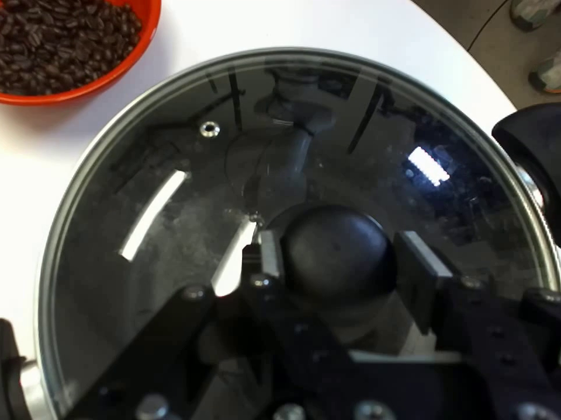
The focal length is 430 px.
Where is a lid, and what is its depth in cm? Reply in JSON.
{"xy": [281, 130], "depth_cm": 23.5}
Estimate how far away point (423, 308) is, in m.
0.14
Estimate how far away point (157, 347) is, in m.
0.10
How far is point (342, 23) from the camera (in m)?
0.37
